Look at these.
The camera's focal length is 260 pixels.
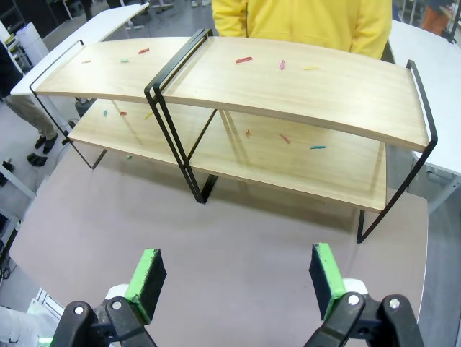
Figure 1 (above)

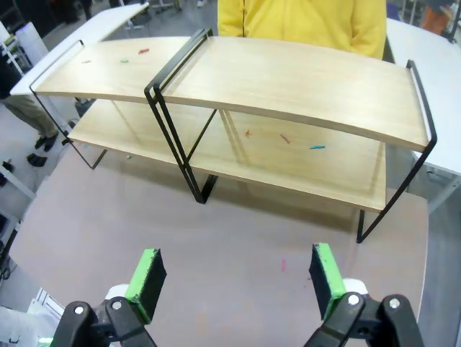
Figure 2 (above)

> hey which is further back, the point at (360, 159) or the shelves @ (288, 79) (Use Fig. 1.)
That would be the point at (360, 159).
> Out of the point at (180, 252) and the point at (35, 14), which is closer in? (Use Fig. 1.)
Closer: the point at (180, 252)
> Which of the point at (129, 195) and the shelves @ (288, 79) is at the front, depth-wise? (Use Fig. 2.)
The closer one is the shelves @ (288, 79).
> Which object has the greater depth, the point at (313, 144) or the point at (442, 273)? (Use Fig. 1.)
The point at (442, 273) is further.
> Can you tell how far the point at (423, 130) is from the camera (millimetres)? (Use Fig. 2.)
283 millimeters or so.
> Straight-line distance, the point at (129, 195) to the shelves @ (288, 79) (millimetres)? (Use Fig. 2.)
Approximately 537 millimeters.
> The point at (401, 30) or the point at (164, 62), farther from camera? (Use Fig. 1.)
My answer is the point at (401, 30).
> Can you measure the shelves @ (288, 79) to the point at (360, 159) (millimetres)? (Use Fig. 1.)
~237 millimeters
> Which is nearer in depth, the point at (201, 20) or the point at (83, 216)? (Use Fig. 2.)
The point at (83, 216) is nearer.
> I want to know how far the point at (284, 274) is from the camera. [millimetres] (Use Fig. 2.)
It's 532 millimeters away.
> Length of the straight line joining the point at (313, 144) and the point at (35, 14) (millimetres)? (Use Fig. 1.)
Estimated: 6531 millimeters.
